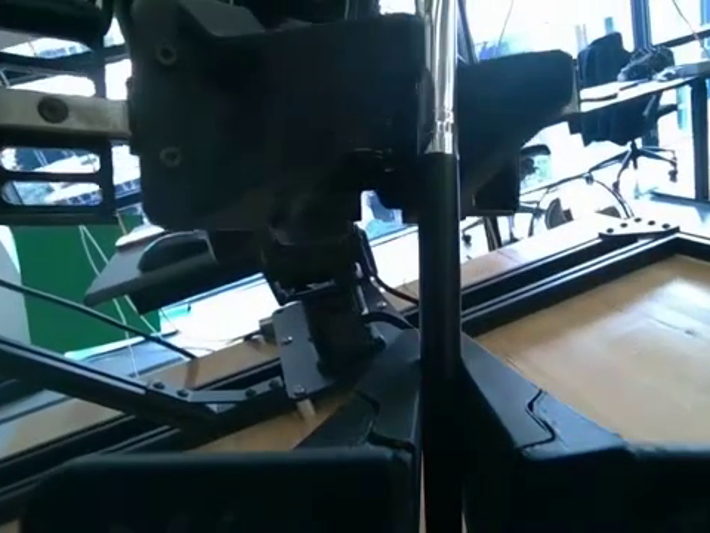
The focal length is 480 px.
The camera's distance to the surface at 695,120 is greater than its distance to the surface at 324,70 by 2369 mm.
